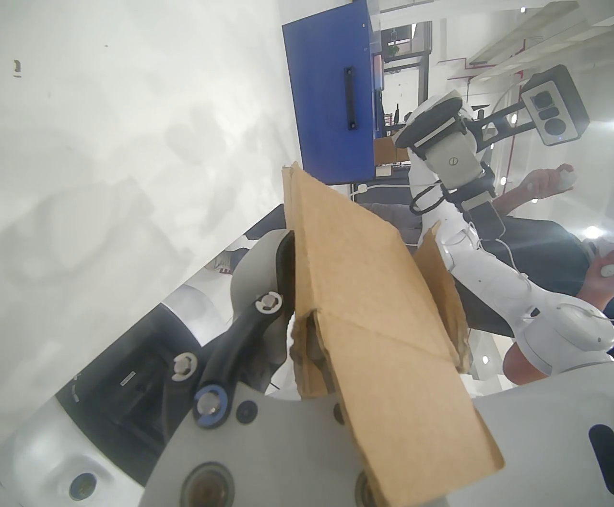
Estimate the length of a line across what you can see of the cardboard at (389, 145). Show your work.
True size ≈ 8.5 cm
Opposite edges: (388, 136), (392, 163)
Size in pixels = √((392 − 388)² + (163 − 136)²) = 27 px
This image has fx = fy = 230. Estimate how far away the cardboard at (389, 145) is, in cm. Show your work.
Depth = focal length × true size / size in pixels = 230 × 8.5 / 27 = 72.4 cm
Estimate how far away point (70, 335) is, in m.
0.164
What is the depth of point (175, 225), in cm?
25.5
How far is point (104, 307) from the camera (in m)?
0.187
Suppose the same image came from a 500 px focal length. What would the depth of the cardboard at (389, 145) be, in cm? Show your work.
Depth = focal length × true size / size in pixels = 500 × 8.5 / 27 = 157.4 cm
